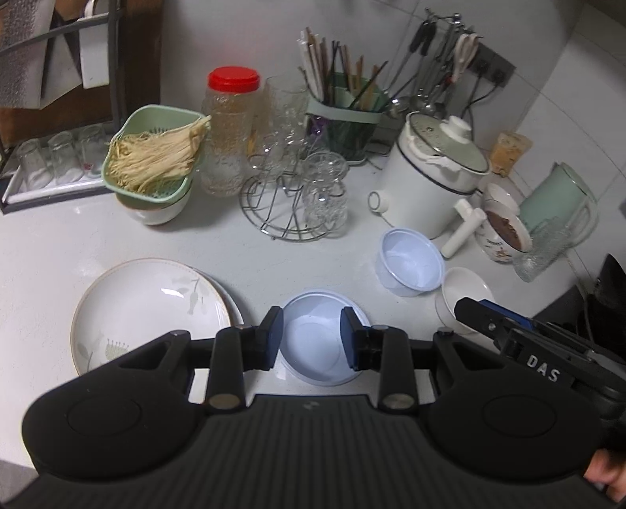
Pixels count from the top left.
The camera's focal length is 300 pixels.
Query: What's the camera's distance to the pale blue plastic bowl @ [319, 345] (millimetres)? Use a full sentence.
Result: The picture puts the pale blue plastic bowl @ [319, 345] at a depth of 364mm.
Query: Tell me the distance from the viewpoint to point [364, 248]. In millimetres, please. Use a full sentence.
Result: In camera coordinates, point [364, 248] has a depth of 489mm.
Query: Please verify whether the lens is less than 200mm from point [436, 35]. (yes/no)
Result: No.
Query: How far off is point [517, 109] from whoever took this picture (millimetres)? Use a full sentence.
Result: In camera coordinates, point [517, 109] has a depth of 744mm.
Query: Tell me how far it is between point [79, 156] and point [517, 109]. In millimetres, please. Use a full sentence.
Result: The segment joining point [79, 156] and point [517, 109] has a length of 1213mm.
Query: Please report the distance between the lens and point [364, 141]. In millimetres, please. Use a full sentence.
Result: The depth at point [364, 141] is 595mm.
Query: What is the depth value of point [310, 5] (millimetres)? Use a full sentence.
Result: Along the camera's viewing axis, point [310, 5] is 398mm out.
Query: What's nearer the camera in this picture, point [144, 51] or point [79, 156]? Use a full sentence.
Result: Point [144, 51] and point [79, 156] differ in depth, and the closer of them is point [144, 51].
